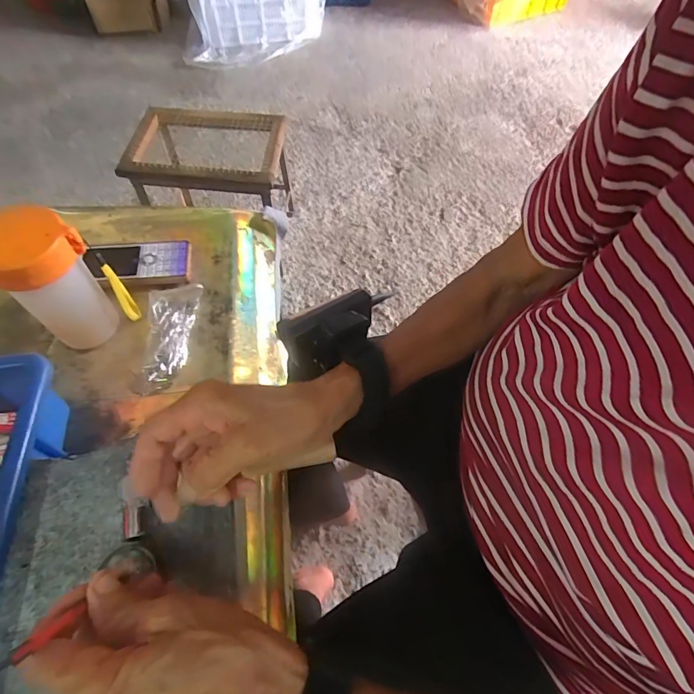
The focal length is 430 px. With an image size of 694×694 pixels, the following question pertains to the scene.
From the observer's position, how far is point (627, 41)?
189.1 cm

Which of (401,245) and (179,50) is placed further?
(179,50)

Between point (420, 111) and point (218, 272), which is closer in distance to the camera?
point (218, 272)

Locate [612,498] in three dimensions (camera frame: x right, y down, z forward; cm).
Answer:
(12.7, 7.2, 20.4)

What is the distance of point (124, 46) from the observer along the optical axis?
184.1 cm

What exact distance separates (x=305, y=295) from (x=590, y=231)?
3.097 feet

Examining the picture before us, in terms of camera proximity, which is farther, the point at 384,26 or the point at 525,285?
the point at 384,26

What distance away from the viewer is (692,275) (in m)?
0.177

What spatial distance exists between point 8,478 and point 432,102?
178.4 centimetres

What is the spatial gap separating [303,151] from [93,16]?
119.7 cm

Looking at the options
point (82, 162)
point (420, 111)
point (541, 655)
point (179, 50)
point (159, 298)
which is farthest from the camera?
point (179, 50)

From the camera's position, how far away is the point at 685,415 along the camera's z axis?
0.576 feet

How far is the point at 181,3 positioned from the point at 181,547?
2.444m

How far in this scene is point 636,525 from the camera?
0.193m

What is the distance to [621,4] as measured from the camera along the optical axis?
2010mm

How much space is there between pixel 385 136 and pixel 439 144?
0.641 ft

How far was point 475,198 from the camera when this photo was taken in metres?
1.377

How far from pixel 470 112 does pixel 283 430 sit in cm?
173.3

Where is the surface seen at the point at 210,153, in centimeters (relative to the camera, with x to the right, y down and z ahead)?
(-47.2, -67.0, 148.0)

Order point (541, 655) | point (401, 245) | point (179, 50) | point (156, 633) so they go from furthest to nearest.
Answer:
point (179, 50) > point (401, 245) > point (541, 655) > point (156, 633)

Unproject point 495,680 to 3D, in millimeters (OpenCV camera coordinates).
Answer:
(105, 237, 302)

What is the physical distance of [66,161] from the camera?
1442mm

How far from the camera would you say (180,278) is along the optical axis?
0.473 metres
